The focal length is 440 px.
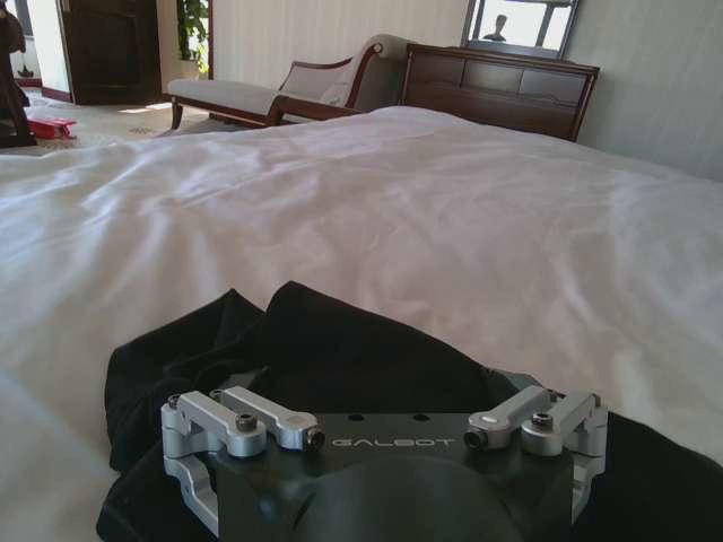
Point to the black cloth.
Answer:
(340, 351)

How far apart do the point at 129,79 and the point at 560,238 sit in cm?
502.2

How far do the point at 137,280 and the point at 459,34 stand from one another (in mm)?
3435

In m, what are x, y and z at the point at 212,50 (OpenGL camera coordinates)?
(-1.346, 2.116, -4.134)

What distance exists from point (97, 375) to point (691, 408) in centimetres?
34.9

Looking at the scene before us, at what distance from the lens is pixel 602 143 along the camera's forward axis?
116.03 inches

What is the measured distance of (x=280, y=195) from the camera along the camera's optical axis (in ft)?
1.59

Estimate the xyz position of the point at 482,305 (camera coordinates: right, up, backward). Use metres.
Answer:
(0.103, -0.025, -0.358)

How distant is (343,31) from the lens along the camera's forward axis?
3510 mm

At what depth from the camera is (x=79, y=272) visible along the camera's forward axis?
297mm

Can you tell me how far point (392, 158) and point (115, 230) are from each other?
47.0 centimetres

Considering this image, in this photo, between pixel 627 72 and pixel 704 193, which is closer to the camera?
pixel 704 193

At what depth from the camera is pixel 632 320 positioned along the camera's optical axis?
369 millimetres

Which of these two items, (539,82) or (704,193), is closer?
(704,193)

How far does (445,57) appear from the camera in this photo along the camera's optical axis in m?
2.78

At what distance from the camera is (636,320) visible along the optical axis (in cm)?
37.0

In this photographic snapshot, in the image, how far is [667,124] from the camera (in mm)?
2771

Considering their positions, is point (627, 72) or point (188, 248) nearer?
point (188, 248)
